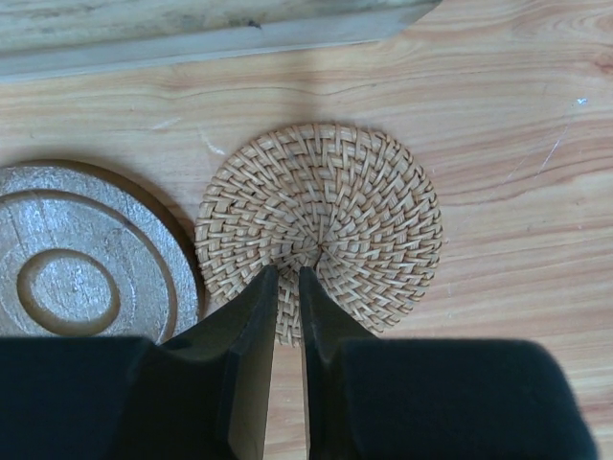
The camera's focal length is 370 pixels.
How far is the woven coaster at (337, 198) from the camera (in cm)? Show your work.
Actual size ≈ 9.9 cm
Edges: (196, 250), (439, 213)
Size in the image = √((439 − 196)² + (250 − 213)²) = 246 px
Distance = focal length × actual size / size in the image = 370 × 9.9 / 246 = 14.9 cm
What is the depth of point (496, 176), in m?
0.149
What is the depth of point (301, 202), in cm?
14.5
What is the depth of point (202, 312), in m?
0.162
